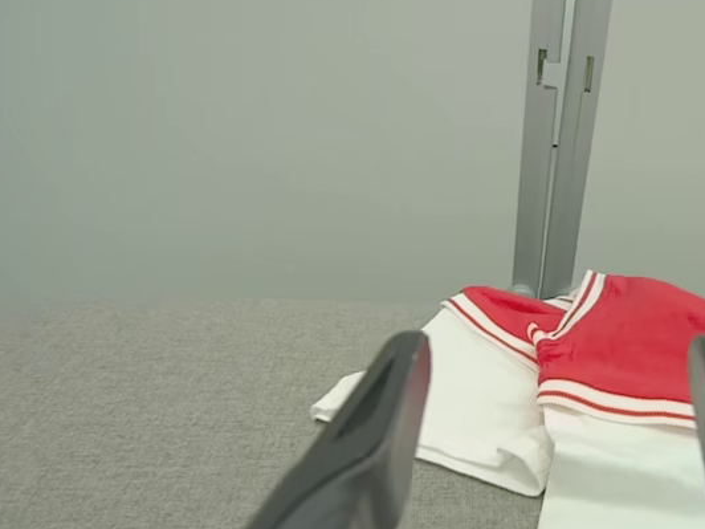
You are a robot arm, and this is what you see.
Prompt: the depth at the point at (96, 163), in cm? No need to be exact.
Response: 77 centimeters from the camera.

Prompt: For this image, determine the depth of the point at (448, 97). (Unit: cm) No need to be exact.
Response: Maybe 68 centimeters.

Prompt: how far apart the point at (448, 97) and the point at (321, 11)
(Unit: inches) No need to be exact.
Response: Straight line: 6 inches.

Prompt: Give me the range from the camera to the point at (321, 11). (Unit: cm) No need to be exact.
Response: Looks like 67 centimeters.

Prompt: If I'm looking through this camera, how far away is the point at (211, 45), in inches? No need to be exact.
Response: Around 28 inches.

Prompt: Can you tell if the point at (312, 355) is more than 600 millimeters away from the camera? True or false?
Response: False

